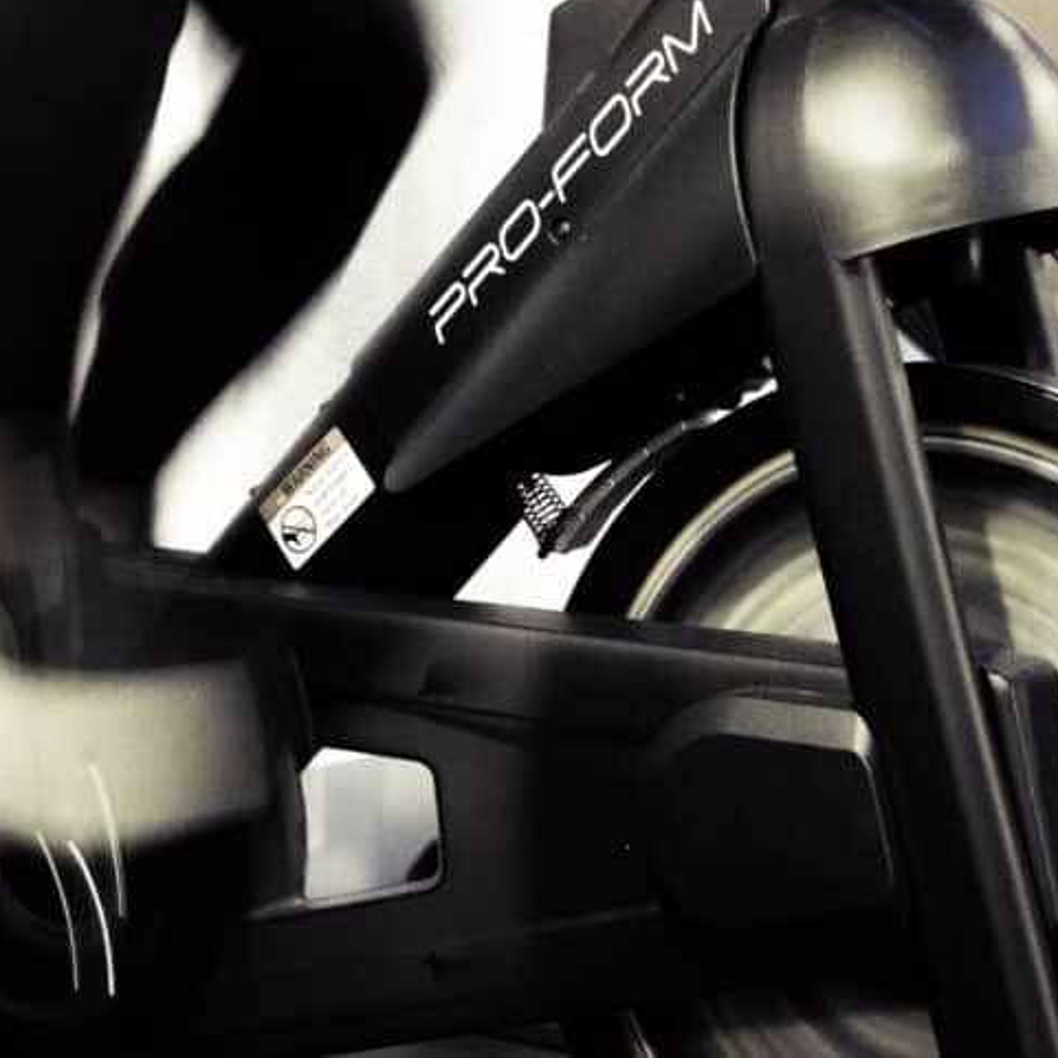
[request] Do you know how wide the warning label sticker near column 315, row 498 is?
[reply] 0.04 meters
[request] From the image, estimate how long the warning label sticker near column 315, row 498 really is.
[reply] 0.07 meters
[request] Checking: how far is the warning label sticker near column 315, row 498 from my camera right now?
[reply] 2.00 meters
